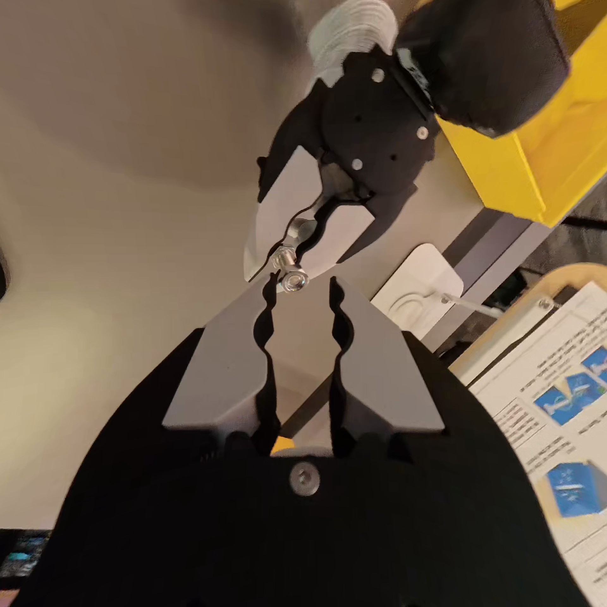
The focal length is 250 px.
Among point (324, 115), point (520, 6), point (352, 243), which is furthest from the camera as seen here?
point (352, 243)

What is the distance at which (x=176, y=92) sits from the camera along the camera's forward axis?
0.793ft

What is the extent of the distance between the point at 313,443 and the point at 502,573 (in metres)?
0.582

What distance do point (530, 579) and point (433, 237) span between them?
0.440m

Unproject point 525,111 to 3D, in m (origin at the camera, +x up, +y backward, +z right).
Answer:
(0.063, -0.083, 0.072)

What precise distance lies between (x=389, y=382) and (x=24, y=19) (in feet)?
1.188

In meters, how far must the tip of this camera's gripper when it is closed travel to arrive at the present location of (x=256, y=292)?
0.045

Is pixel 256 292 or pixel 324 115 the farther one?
pixel 324 115

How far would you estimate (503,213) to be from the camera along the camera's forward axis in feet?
1.440

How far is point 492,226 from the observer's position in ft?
1.457

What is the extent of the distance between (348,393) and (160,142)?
0.304 meters

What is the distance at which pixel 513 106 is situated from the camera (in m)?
0.082

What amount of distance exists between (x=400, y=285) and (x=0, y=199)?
1.611 ft

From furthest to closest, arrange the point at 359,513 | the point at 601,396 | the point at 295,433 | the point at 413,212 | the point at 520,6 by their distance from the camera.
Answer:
1. the point at 295,433
2. the point at 413,212
3. the point at 601,396
4. the point at 520,6
5. the point at 359,513

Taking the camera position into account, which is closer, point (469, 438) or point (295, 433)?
point (469, 438)

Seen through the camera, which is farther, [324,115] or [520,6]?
[324,115]

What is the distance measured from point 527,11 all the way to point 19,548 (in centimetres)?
210.8

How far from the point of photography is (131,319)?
32.0 centimetres

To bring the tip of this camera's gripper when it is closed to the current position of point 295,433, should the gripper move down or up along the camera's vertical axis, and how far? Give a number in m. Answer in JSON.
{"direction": "down", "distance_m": 0.282}

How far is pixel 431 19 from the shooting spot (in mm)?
91

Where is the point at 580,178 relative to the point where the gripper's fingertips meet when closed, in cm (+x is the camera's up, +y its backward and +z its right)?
(15.0, -18.5, 36.6)

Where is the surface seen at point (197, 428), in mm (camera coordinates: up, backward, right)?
(-30, -62, -26)

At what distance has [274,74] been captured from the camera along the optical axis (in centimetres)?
25.9

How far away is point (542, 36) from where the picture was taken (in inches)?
2.82

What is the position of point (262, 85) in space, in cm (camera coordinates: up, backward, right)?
(22.2, -25.9, -4.2)

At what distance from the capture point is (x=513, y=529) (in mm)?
47

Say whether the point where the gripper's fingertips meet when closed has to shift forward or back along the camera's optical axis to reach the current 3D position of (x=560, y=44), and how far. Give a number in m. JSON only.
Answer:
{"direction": "back", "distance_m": 0.079}
